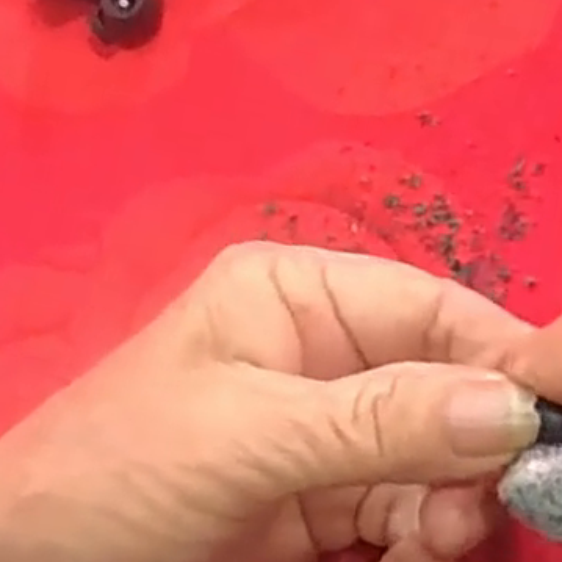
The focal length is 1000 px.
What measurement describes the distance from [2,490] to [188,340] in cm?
4.4

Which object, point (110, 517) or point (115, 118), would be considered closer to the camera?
point (110, 517)

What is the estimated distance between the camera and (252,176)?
25.6 cm

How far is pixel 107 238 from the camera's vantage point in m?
0.264

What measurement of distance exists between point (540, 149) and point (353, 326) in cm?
7.2

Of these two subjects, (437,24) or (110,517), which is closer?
(110,517)

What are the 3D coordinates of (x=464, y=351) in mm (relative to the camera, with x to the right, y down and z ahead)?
(37, 14, 201)

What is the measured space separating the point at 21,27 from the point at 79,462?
0.129m

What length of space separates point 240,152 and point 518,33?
7.6 centimetres

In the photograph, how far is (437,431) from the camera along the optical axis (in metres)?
0.179

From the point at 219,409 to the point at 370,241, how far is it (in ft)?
0.256

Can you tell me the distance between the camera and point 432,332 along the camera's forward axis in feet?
0.666

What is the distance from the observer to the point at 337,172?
0.253 meters

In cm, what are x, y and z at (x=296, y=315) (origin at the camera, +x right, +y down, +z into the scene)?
(0.3, 0.7, 20.5)

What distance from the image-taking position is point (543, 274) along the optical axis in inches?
9.32

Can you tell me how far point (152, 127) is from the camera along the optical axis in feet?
0.860

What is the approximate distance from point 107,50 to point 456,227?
101mm

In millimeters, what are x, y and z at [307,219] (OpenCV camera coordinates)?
(7, -16, 254)

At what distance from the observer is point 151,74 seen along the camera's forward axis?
0.859 ft

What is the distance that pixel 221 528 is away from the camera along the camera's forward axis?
190 mm
